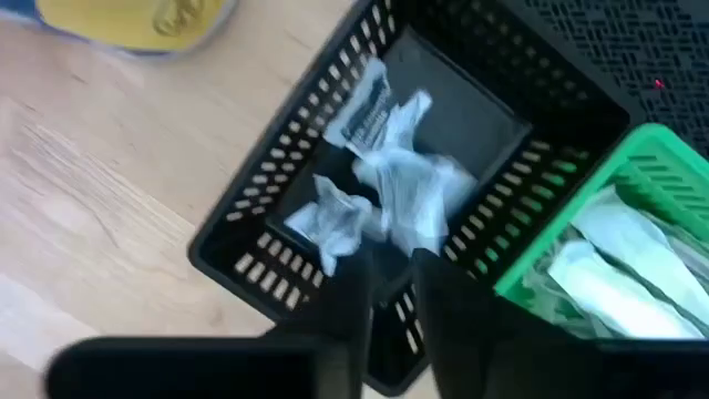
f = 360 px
**Question:** How far is the surface at (x=356, y=34) from where the picture was taken? Use inches. Round it.
**Answer:** 5 inches, roughly.

**Question:** Estimate the distance that separates the surface at (x=137, y=116) and the surface at (x=201, y=365). Use inches. Round it.
**Answer:** I'd say 8 inches.

**Question:** Say which is nearer to the lens: the surface at (x=243, y=292) or the surface at (x=137, y=116).
**Answer:** The surface at (x=243, y=292).

**Question:** Estimate how far from the lens the surface at (x=260, y=283) is. Use inches. Round it.
**Answer:** Estimated at 6 inches.

**Question:** From the camera, how far is the surface at (x=10, y=368)? Use inches. Round it.
**Answer:** The surface at (x=10, y=368) sits about 9 inches away.

**Question:** How far is the surface at (x=260, y=283) to the surface at (x=380, y=175)? Use inches. Round it.
**Answer:** Approximately 3 inches.

